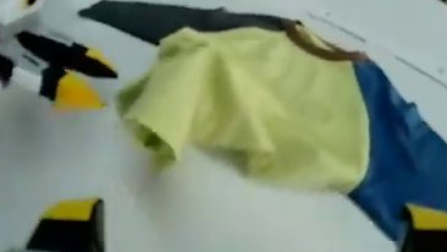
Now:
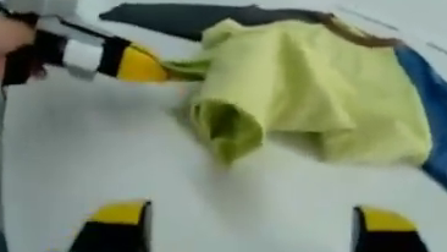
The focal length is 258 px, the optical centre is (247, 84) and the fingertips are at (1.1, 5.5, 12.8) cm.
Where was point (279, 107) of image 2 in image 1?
[208, 124]
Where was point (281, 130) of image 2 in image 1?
[210, 145]
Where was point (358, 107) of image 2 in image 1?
[282, 131]
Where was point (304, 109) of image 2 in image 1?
[230, 129]
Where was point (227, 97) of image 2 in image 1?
[145, 118]
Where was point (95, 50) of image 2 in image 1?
[36, 77]
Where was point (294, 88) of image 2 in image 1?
[222, 108]
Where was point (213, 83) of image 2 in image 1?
[139, 103]
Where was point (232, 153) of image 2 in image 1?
[162, 165]
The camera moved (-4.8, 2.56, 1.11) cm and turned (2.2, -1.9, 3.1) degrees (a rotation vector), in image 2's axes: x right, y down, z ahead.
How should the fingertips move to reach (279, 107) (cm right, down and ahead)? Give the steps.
Same point in image 1: (208, 124)
Lens distortion: small
Corrected for the turn = (208, 124) rotated by (-2.2, 1.9, -3.1) degrees = (219, 136)
Parallax in x = 219 - 279 = -60 px
Pixels from centre = 219 - 247 = -28 px
Depth = (focal length × move right - pixels from centre × move ahead) / parallax = (258 × (-4.8) - (-28) × 1.11) / (-60) = (-1238.4 - (-31.08)) / (-60) = -1207.32 / (-60) = 20.1 cm
Right of the camera = (x - centre x) × depth / focal length = (279 - 247) × 20.1 / 258 = 2.5 cm
Down from the camera = (y - centre y) × depth / focal length = (107 - 84) × 20.1 / 258 = 1.8 cm
Offset = (right, down, depth) - fingertips = (2.5, 1.8, 20.1) - (1.1, 5.5, 12.8) = (1.4, -3.7, 7.3) cm
Between the fingers? no
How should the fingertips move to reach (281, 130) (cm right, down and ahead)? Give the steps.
Same point in image 1: (210, 145)
Lens distortion: small
Corrected for the turn = (210, 145) rotated by (-2.2, 1.9, -3.1) degrees = (222, 157)
Parallax in x = 222 - 281 = -59 px
Pixels from centre = 222 - 247 = -25 px
Depth = (focal length × move right - pixels from centre × move ahead) / parallax = (258 × (-4.8) - (-25) × 1.11) / (-59) = (-1238.4 - (-27.75)) / (-59) = -1210.65 / (-59) = 20.5 cm
Right of the camera = (x - centre x) × depth / focal length = (281 - 247) × 20.5 / 258 = 2.7 cm
Down from the camera = (y - centre y) × depth / focal length = (130 - 84) × 20.5 / 258 = 3.7 cm
Offset = (right, down, depth) - fingertips = (2.7, 3.7, 20.5) - (1.1, 5.5, 12.8) = (1.6, -1.8, 7.7) cm
Between the fingers? no
